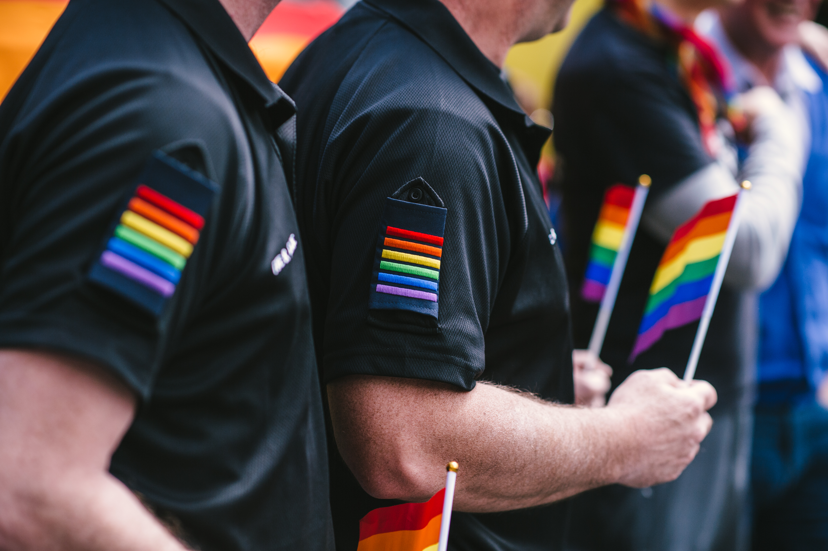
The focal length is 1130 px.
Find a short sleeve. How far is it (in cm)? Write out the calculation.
Location: (413, 232)
Endpoints: (406, 376), (423, 91)
Size in the image = sqrt((423 - 406)**2 + (376 - 91)**2) = 286 px
Physical size ~ 22.4 cm
Distance = focal length * physical size / size in the image = 1130 * 22.4 / 286 = 88.5 cm
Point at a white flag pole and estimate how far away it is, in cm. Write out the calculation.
Location: (715, 284)
Endpoints: (687, 379), (747, 180)
Size in the image = sqrt((747 - 687)**2 + (379 - 180)**2) = 208 px
Physical size ~ 20.1 cm
Distance = focal length * physical size / size in the image = 1130 * 20.1 / 208 = 109.2 cm
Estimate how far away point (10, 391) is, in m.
0.687
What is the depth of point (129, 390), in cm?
70.8
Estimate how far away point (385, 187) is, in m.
0.880
